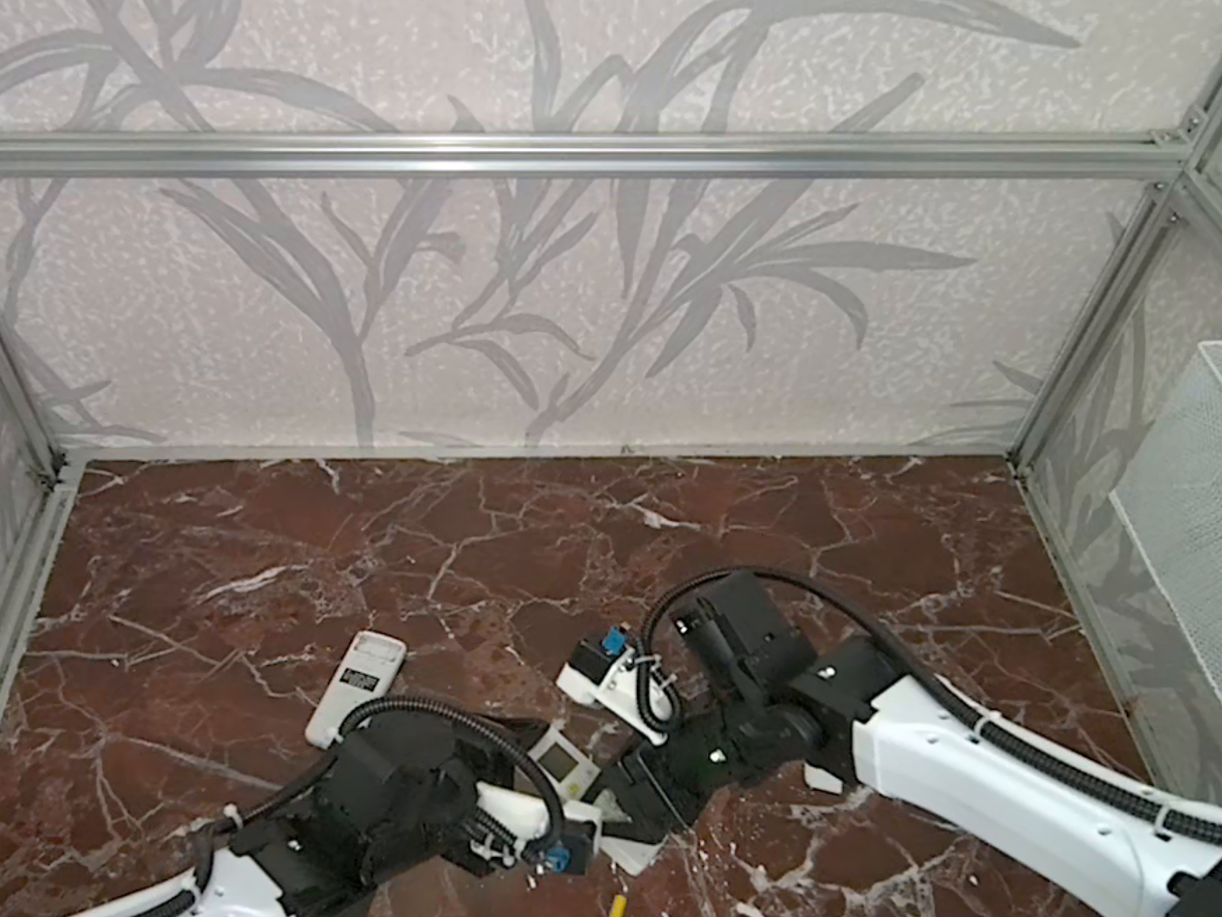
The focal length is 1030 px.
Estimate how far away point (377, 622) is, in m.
1.101
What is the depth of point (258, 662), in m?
1.063
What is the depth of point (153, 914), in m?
0.526
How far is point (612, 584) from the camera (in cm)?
113.0
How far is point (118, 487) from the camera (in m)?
1.234
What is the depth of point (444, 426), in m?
1.268
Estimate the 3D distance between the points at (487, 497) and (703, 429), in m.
0.287
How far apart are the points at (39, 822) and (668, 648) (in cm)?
63.2
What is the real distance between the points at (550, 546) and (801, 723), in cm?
57.6
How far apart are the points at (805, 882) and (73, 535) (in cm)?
86.0
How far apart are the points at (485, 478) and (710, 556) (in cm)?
28.0
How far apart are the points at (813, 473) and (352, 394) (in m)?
0.563
